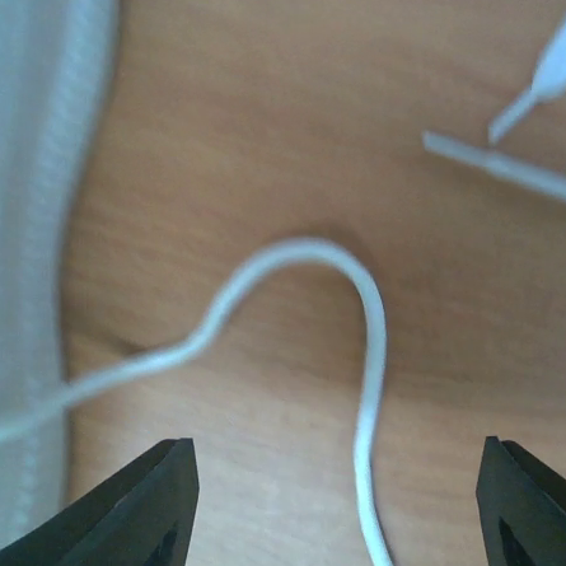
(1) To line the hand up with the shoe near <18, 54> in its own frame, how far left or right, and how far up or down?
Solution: left: 84 millimeters, then up: 71 millimeters
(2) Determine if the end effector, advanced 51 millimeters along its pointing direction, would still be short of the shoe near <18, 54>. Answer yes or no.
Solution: yes
